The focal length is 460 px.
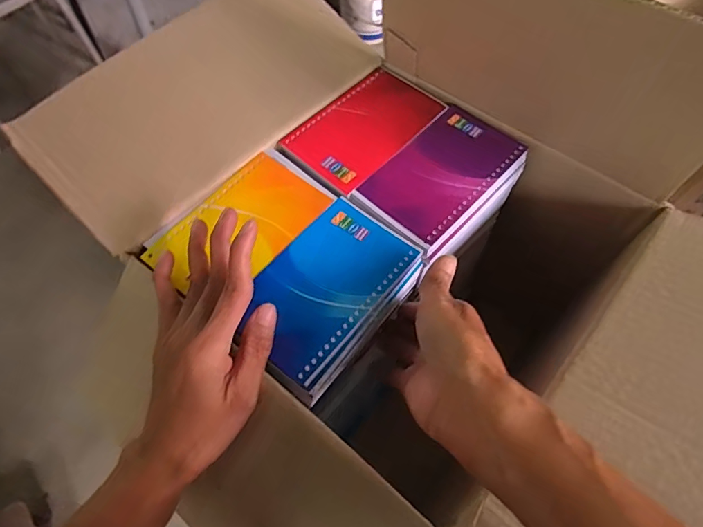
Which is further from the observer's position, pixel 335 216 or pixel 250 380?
pixel 335 216

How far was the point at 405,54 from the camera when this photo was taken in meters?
0.416

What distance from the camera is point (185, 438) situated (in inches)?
10.61

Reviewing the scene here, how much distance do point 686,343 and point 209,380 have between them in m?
0.296

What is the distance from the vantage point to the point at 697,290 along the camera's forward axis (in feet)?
1.023

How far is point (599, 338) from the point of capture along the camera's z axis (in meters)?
0.301

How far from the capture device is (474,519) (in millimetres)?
254

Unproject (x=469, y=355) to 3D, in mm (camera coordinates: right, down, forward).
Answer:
(61, 47, 236)

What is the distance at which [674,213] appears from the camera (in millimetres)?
353

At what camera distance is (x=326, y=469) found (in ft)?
0.909

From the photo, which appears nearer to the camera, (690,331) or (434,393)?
(434,393)

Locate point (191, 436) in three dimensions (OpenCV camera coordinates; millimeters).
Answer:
(-94, 102, 270)

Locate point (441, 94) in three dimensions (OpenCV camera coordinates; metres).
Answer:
(0.083, -0.158, 0.429)

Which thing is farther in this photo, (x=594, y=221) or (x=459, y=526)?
(x=594, y=221)

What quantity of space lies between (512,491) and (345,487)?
0.335 feet

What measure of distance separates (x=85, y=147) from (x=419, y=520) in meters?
0.377

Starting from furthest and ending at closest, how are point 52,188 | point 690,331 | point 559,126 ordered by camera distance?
point 559,126
point 52,188
point 690,331

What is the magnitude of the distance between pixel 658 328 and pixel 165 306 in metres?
0.325

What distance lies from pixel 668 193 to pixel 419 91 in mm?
223

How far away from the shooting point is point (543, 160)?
420mm

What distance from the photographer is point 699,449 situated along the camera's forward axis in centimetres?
25.3

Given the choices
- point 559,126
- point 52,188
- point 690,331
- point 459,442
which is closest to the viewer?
point 459,442

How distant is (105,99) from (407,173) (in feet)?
0.860
